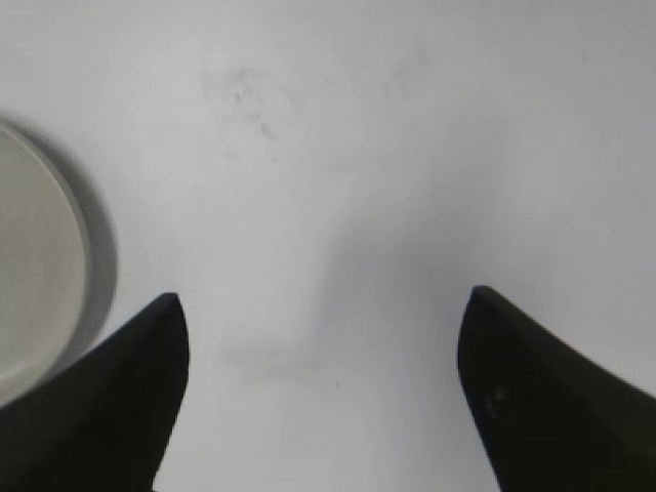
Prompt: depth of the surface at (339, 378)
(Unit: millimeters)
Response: About 354 millimeters.

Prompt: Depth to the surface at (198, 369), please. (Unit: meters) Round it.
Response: About 0.35 meters.

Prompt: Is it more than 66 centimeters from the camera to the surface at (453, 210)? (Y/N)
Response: N.

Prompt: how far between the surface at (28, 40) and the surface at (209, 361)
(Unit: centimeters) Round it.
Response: About 23 centimeters.

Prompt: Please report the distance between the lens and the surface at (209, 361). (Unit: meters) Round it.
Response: About 0.35 meters.

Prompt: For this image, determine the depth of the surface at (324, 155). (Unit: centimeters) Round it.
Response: About 33 centimeters.

